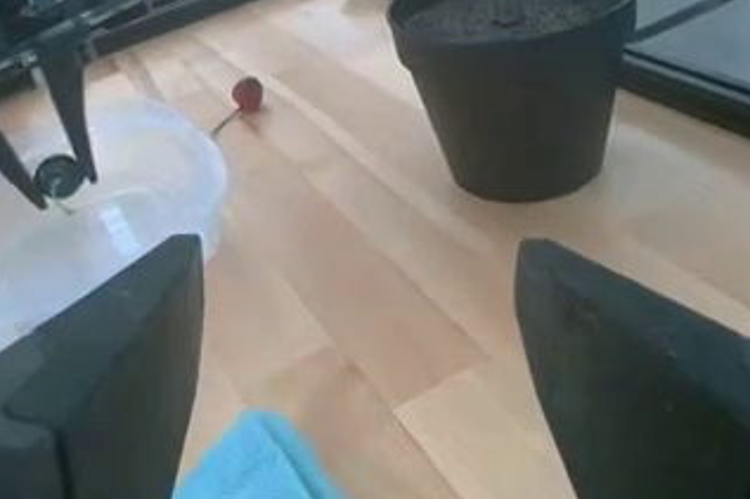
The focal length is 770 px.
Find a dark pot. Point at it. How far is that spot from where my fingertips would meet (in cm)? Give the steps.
Where the fingertips would meet: pixel (374, 287), depth: about 10.9 cm
Dark pot: pixel (516, 93), depth: about 35.0 cm
Ahead = object depth - fingertip depth = 35.0 - 10.9 = 24.1 cm
Right of the fingertips: about 8.8 cm
Down from the fingertips: about -4.7 cm
Total distance = sqrt(ahead^2 + right^2 + down^2) = sqrt(24.1^2 + 8.8^2 + (-4.7)^2) = 26.1 cm
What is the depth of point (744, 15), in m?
2.266
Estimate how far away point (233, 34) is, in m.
0.706
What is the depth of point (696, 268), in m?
0.314
